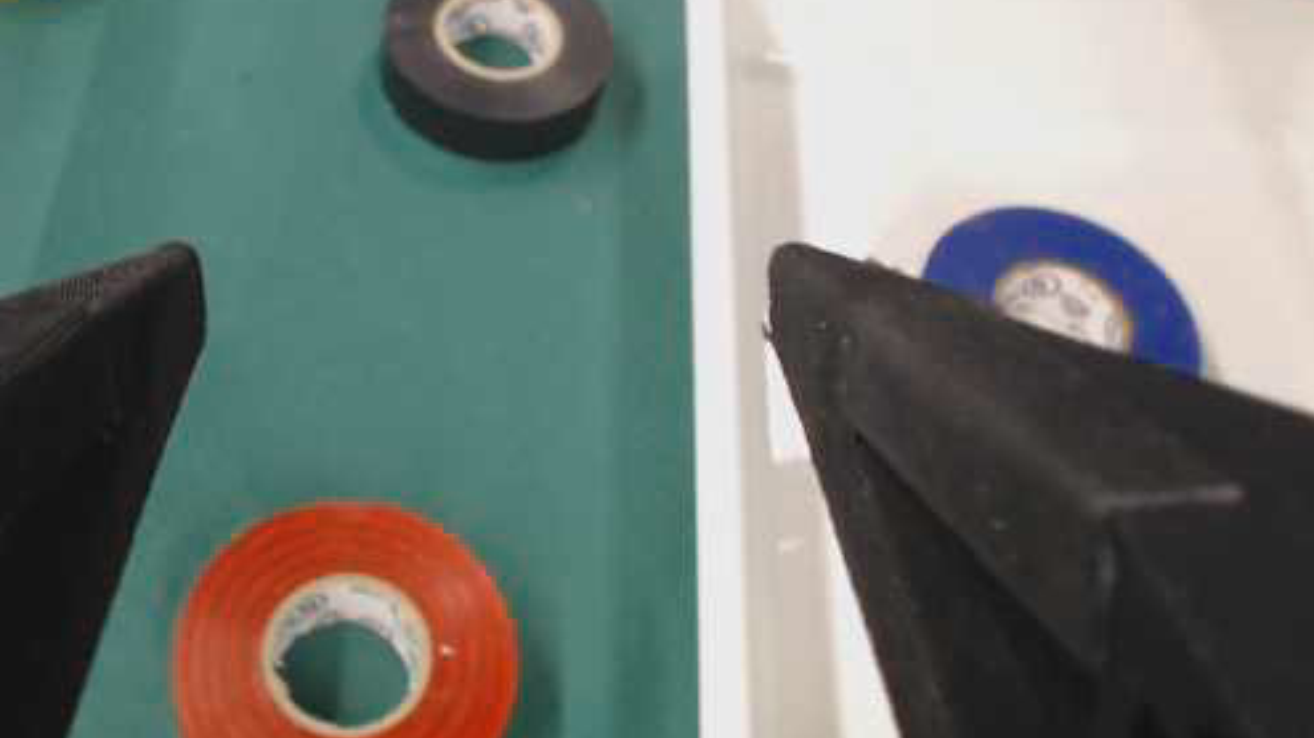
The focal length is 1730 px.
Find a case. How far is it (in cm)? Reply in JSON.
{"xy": [741, 357], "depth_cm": 40.1}
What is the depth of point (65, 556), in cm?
12.8
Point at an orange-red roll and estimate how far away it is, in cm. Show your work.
Position in the image: (224, 646)
Opposite edges: (173, 643), (518, 643)
Span in pixels = 518 - 173 = 345 px
Real span ≈ 7.2 cm
Distance from the camera = focal length * real span / span in pixels = 1730 * 7.2 / 345 = 36.1 cm
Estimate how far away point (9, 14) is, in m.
0.482
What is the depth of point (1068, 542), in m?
0.091
